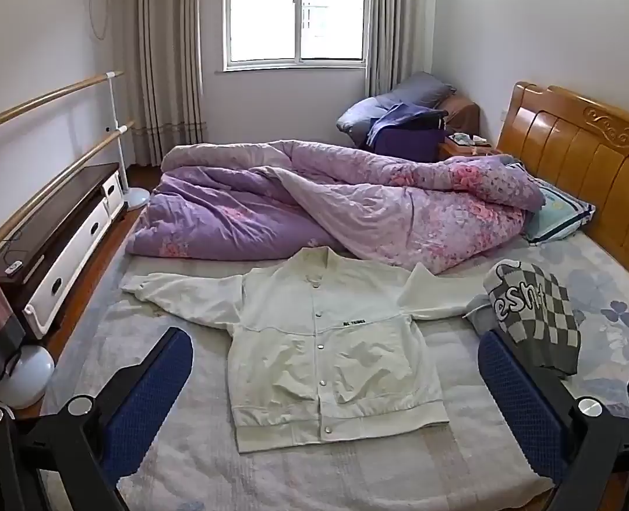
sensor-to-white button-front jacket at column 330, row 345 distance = 3 feet
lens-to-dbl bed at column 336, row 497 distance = 2 feet
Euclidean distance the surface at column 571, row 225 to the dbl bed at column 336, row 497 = 5 feet
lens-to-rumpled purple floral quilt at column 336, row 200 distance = 4 feet
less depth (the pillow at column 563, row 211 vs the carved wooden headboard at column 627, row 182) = the carved wooden headboard
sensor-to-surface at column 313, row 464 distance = 2 feet
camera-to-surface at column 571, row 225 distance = 4 feet
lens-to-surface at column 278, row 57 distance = 10 feet
